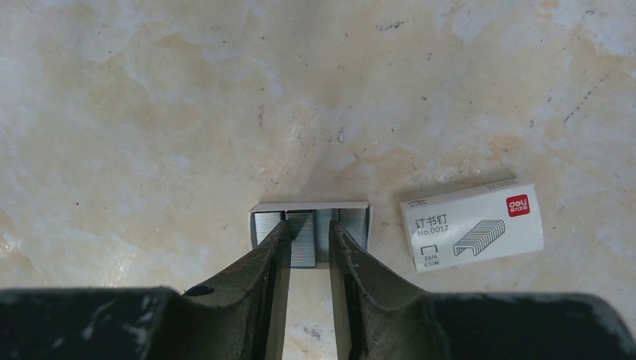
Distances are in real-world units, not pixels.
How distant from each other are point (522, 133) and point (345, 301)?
0.367ft

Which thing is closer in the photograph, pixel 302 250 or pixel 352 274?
pixel 352 274

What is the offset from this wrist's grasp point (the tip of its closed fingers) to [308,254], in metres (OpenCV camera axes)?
(-0.001, 0.014, 0.008)

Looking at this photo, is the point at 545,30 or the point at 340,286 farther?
the point at 545,30

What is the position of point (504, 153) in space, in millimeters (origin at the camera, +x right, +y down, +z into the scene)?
(84, -13, 145)

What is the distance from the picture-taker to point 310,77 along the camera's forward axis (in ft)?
0.482

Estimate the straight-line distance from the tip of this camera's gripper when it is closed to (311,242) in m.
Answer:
0.010

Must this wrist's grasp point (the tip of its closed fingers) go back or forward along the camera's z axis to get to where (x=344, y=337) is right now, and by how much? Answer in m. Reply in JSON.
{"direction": "back", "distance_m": 0.057}

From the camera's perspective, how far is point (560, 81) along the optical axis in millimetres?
136

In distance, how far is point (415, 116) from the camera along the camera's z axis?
14.6 centimetres

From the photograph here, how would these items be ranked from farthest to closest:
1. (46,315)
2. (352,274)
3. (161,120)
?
(161,120), (352,274), (46,315)

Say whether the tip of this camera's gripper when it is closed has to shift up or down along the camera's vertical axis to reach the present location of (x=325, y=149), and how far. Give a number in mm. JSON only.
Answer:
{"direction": "up", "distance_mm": 36}

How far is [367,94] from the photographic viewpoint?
0.479 ft

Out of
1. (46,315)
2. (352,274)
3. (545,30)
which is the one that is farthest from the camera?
(545,30)

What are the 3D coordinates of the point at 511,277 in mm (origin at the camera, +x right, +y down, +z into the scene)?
(95, 47, 157)

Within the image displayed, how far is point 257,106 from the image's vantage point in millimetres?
152

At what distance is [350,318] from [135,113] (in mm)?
144

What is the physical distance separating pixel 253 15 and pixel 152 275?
146 millimetres

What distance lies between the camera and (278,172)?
6.23 inches

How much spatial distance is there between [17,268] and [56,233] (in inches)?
1.46

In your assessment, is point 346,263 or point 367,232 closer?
point 346,263

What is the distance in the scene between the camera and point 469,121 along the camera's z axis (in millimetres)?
144

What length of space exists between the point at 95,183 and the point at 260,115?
3.86 inches

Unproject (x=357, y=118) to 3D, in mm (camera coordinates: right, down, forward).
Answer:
(18, -29, 149)

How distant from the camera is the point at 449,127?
0.145 metres

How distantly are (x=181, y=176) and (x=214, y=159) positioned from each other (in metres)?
0.021

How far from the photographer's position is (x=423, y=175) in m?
0.151
